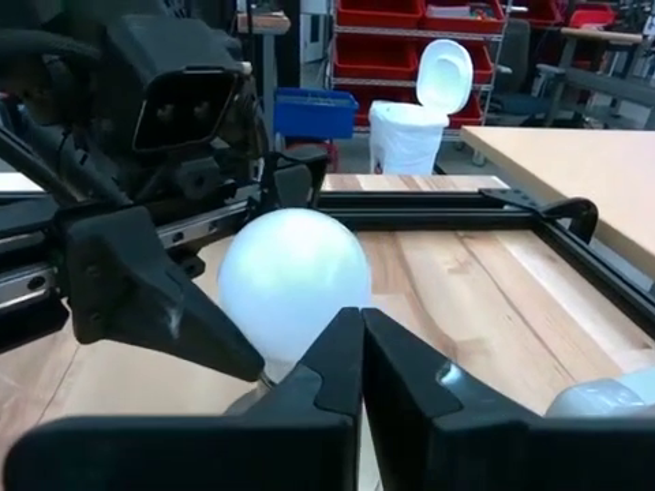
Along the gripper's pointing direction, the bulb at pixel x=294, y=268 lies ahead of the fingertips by 6 centimetres.
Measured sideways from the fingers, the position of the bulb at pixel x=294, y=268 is 2 centimetres left.
